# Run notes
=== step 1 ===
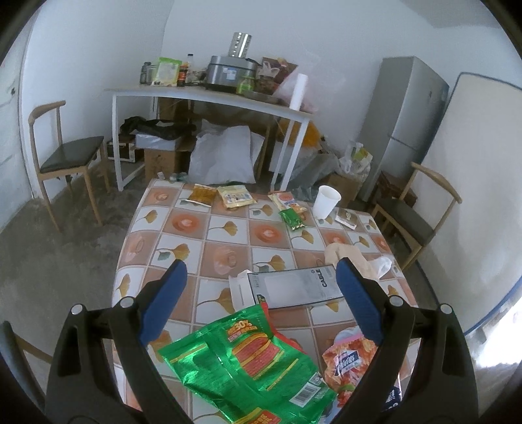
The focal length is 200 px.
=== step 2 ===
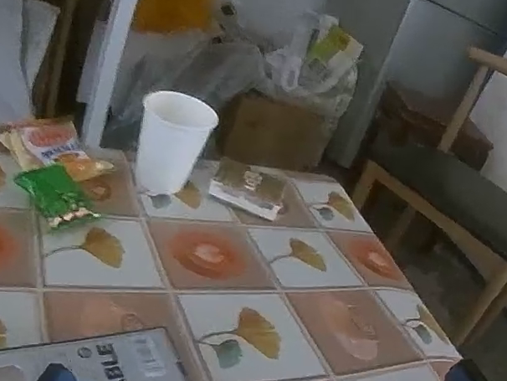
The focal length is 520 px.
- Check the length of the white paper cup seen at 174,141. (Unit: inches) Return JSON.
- {"answer_in": 4.1}
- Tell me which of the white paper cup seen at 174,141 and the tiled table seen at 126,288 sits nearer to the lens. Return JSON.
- {"answer": "tiled table"}
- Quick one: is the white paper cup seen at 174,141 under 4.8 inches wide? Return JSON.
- {"answer": true}
